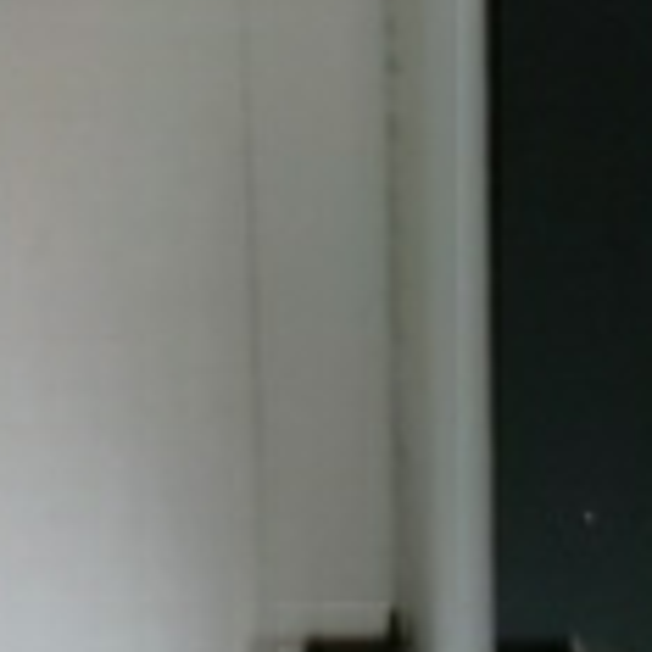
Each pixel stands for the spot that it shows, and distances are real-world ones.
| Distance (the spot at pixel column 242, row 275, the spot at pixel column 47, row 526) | 39 millimeters |
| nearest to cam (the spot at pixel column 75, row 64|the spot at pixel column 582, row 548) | the spot at pixel column 75, row 64 |
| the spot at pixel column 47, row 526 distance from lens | 148 millimeters |
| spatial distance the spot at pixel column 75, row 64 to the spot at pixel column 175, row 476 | 40 millimeters |
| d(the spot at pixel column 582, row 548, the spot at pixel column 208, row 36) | 105 millimeters |
